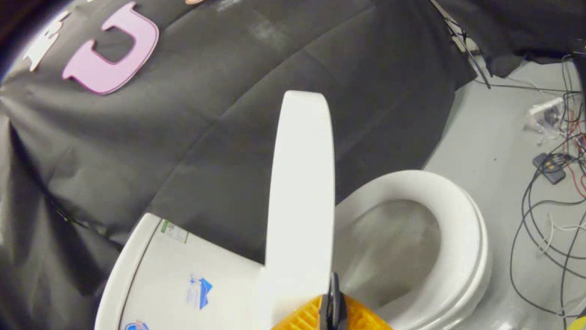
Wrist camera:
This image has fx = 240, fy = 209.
### need distance the white toilet lid at (300, 195) to the tank at (173, 292)
Reply in plain English.
That's roughly 36.4 cm.

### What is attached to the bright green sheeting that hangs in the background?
The sheeting is black rather than bright green, and decorative letters are attached to it.

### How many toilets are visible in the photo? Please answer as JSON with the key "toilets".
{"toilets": 1}

### Where along the depth axis is the spot at (423, 39), counting from the camera? Reply in plain English.
Roughly 72.9 cm from the viewpoint.

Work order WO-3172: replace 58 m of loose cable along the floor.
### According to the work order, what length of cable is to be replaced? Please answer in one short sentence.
The work order specifies that 58 m of cable is to be replaced.

### what is distance of the white toilet lid at (300, 195) to the camera
Reply in plain English.
Close to 13.4 cm.

### i need the depth for the tank at (173, 292)
Reply in plain English.
It's 32.9 cm away.

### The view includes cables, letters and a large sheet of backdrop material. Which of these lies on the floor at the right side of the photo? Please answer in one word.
Cables

